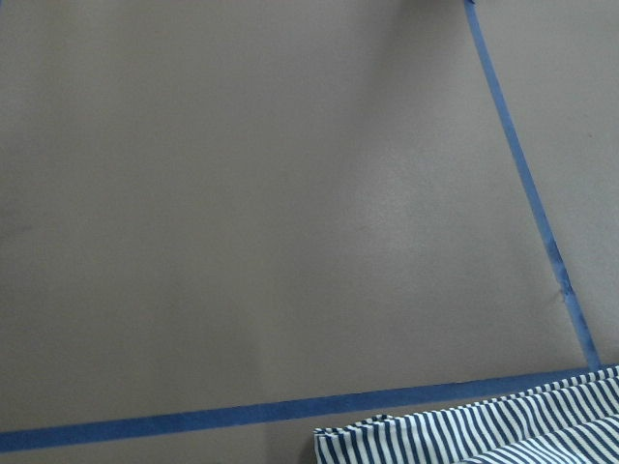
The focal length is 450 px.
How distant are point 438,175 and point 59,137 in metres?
0.269

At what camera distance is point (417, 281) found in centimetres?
29.9

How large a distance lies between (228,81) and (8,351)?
0.232m

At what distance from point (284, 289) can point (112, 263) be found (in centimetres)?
10.7

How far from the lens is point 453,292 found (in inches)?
11.79

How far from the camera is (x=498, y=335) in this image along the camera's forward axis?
0.292 metres

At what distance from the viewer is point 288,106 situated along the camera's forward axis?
343mm

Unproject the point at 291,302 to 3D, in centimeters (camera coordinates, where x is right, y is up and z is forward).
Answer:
(-1.2, -4.2, 28.2)

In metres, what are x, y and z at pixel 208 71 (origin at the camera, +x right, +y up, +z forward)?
(-0.078, 0.126, 0.347)

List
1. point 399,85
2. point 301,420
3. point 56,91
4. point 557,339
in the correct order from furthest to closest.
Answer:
point 399,85
point 56,91
point 557,339
point 301,420

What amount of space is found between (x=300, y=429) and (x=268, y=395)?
0.085 ft

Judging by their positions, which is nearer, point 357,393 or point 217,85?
point 357,393

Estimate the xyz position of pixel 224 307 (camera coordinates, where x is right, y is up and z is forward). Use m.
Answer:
(-0.052, -0.045, 0.275)

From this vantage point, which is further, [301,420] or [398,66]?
[398,66]

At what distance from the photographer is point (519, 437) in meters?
0.262

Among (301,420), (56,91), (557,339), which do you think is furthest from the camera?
(56,91)

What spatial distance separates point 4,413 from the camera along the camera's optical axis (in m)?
0.238

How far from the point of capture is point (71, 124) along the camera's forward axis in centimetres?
31.2

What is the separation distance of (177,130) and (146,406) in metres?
0.184

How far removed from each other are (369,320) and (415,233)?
0.236 feet

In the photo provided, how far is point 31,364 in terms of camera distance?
0.249 metres

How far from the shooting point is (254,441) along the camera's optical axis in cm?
24.8
